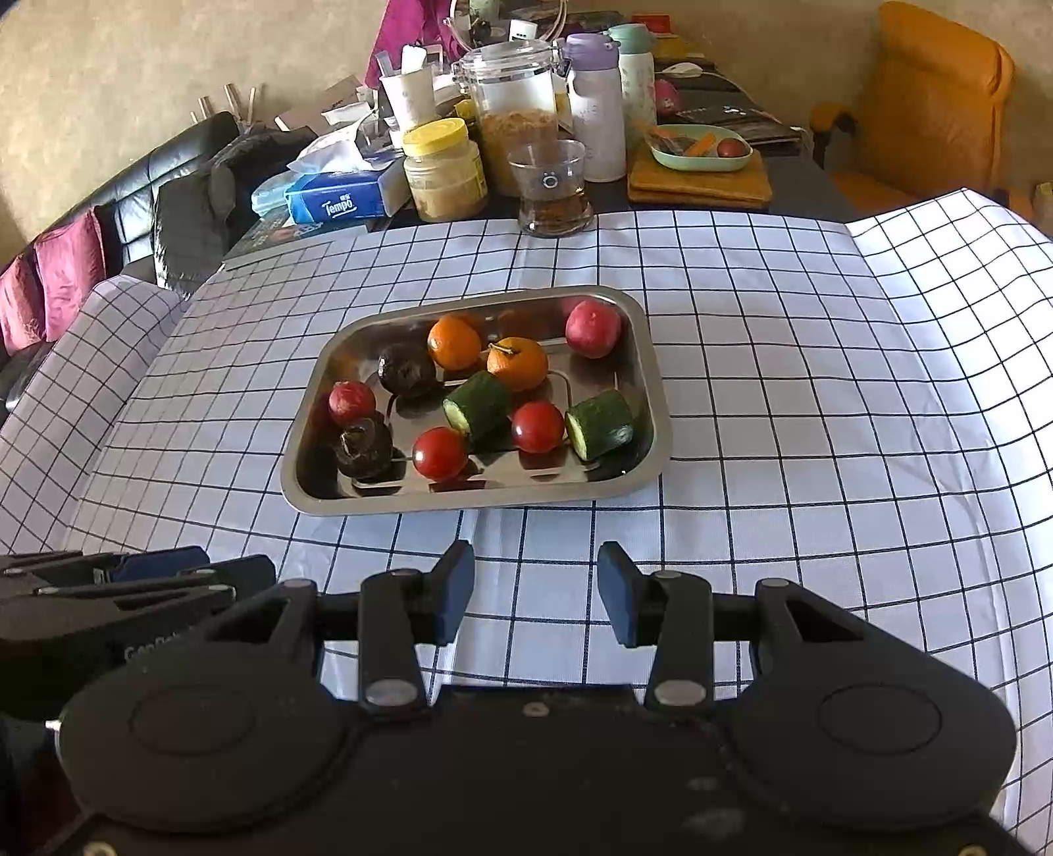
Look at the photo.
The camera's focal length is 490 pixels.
Q1. What's the camera's distance to the orange at column 517, row 361? No need to be exact.
A1. 0.34 m

Q2. the red tomato at column 539, row 420 how wide
No need to be exact.
A2. 0.03 m

Q3. camera to the red tomato at column 539, row 420 distance pls
No need to be exact.
A3. 0.31 m

Q4. Width across the orange at column 517, row 361, please. No need to be exact.
A4. 0.04 m

